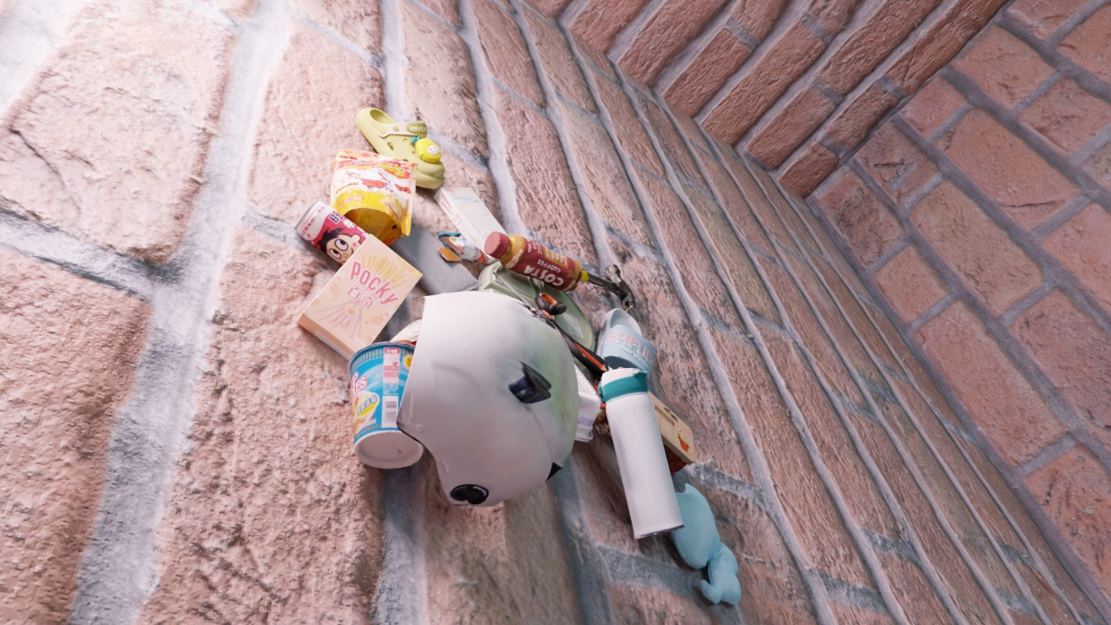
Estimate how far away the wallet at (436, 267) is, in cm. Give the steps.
Opposite edges: (414, 226), (474, 289)
Real size ≈ 12.8 cm
Apparent size = √((474 - 414)² + (289 - 226)²) = 87 px
Focal length ≈ 800 px
Depth = focal length · real size / apparent size = 800 · 12.8 / 87 = 117.7 cm
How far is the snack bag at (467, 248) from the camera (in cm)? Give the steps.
Opposite edges: (442, 256), (491, 257)
Real size ≈ 7.7 cm
Apparent size = √((491 - 442)² + (257 - 256)²) = 49 px
Depth = focal length · real size / apparent size = 800 · 7.7 / 49 = 125.7 cm
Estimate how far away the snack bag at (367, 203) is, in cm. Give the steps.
Opposite edges: (383, 155), (383, 243)
Real size ≈ 12.7 cm
Apparent size = 243 - 155 = 88 px
Depth = focal length · real size / apparent size = 800 · 12.7 / 88 = 115.5 cm
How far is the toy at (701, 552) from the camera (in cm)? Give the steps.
Opposite edges: (676, 492), (734, 606)
Real size ≈ 17.6 cm
Apparent size = √((734 - 676)² + (606 - 492)²) = 128 px
Depth = focal length · real size / apparent size = 800 · 17.6 / 128 = 110.0 cm
